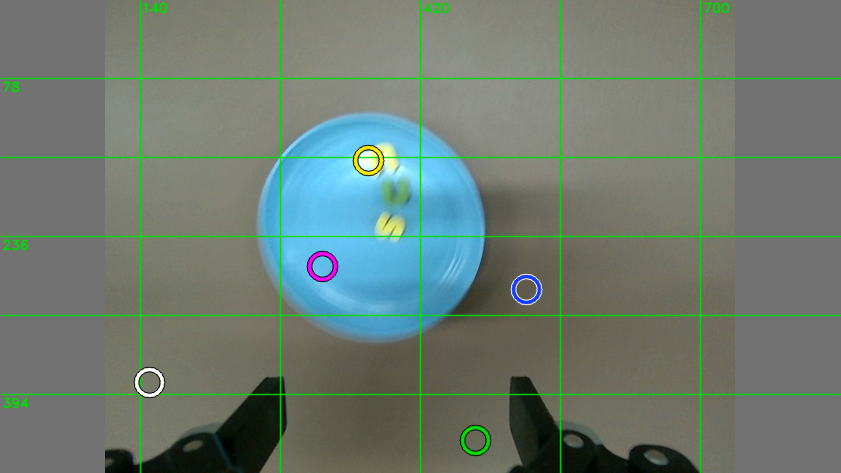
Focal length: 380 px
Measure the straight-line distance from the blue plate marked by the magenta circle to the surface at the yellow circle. Best guess: 10.9 cm.
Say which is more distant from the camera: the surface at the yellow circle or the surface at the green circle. I'd go with the surface at the green circle.
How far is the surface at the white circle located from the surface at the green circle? Somewhere around 36.1 cm.
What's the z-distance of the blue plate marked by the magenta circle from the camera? The depth is 35.8 cm.
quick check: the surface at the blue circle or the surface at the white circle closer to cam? Pretty sure it's the surface at the blue circle.
